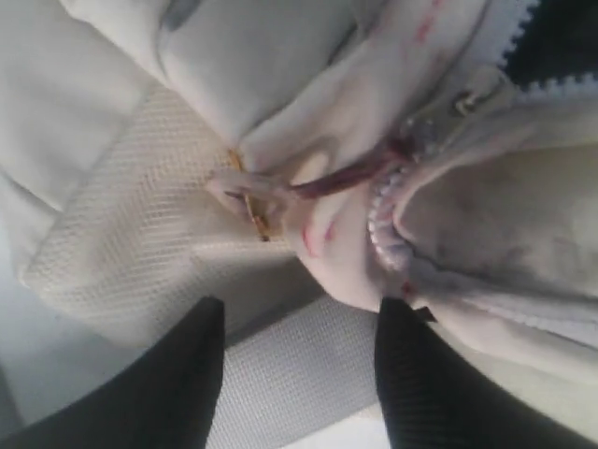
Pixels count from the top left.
Question: Where is the zipper slider at x=434, y=126 left-right relative to the gripper fingers, and how far, in m? Tell me briefly.
Answer: Around 0.028 meters right.

Question: Along the tool's up/down axis, how far is the zipper slider at x=434, y=126 from the gripper's pointing line, in m? Tell me briefly.
Answer: Around 0.053 meters up, I think.

Question: From this vantage point, how far off is the zipper slider at x=434, y=126, in m? Tell me briefly.
Answer: Estimated at 0.098 meters.

